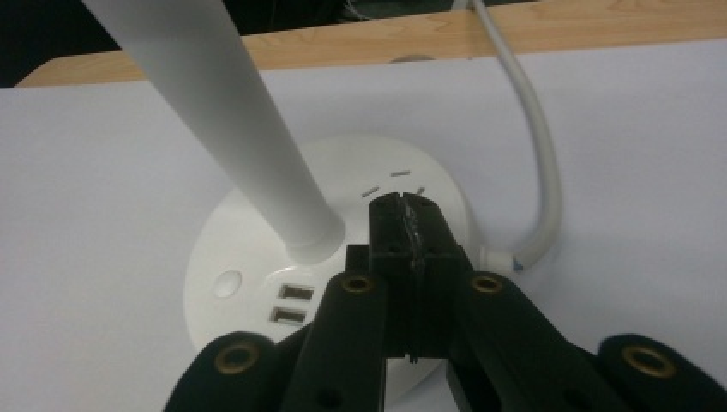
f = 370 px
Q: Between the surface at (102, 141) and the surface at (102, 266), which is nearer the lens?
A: surface at (102, 266)
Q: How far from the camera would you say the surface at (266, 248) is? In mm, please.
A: 150
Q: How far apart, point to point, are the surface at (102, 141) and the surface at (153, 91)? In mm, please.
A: 62
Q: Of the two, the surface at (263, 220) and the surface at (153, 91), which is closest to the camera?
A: surface at (263, 220)
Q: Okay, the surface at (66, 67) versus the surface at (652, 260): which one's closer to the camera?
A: surface at (652, 260)
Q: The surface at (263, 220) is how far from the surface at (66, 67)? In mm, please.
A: 504
